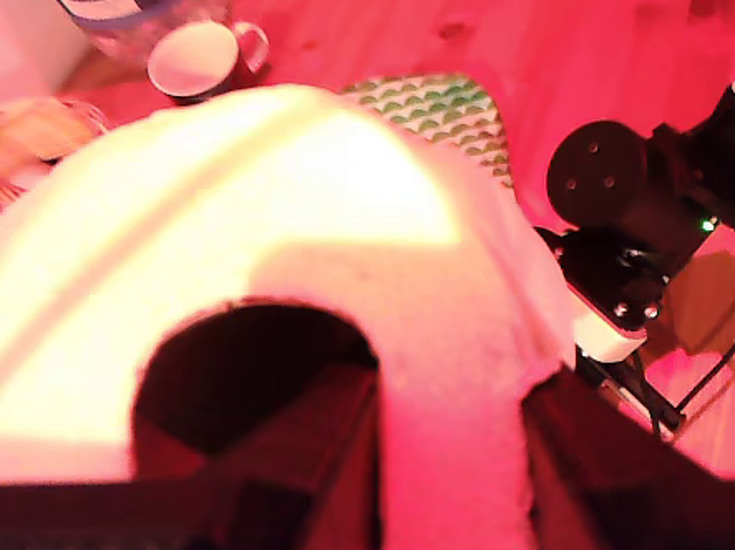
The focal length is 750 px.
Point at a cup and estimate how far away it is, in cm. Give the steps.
Position in the image: (206, 58)
Opposite edges: (149, 79), (266, 36)
Apparent span = √((266 - 149)² + (79 - 36)²) = 125 px
Actual span ≈ 11.8 cm
Distance from the camera = focal length × actual span / apparent span = 750 × 11.8 / 125 = 70.8 cm
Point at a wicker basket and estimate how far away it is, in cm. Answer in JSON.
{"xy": [30, 130], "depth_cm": 63.2}
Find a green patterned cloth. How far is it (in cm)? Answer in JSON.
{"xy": [447, 108], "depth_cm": 64.2}
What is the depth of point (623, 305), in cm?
40.5
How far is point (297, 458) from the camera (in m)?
0.084
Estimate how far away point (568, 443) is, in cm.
8.6
